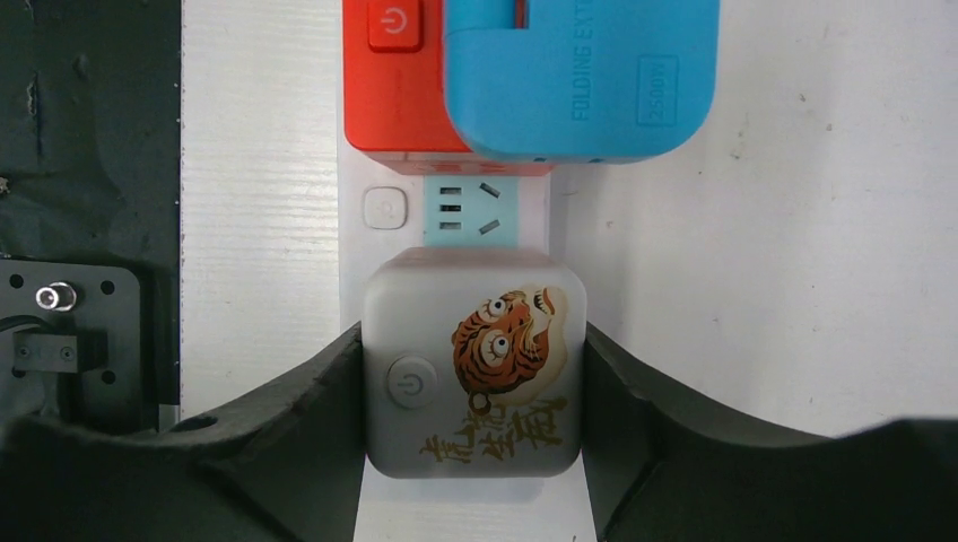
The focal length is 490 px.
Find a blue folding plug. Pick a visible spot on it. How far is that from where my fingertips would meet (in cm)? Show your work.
Where the fingertips would meet: at (475, 334), depth ≈ 14.9 cm
Blue folding plug: at (583, 87), depth ≈ 9.7 cm
Ahead = object depth - fingertip depth = 9.7 - 14.9 = -5.2 cm
Right of the fingertips ≈ 2.2 cm
Down from the fingertips ≈ -5.5 cm
Straight-line distance = sqrt(ahead^2 + right^2 + down^2) = sqrt((-5.2)^2 + 2.2^2 + (-5.5)^2) = 7.9 cm
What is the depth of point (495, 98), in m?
0.098
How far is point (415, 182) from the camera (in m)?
0.177
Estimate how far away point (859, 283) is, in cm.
20.4
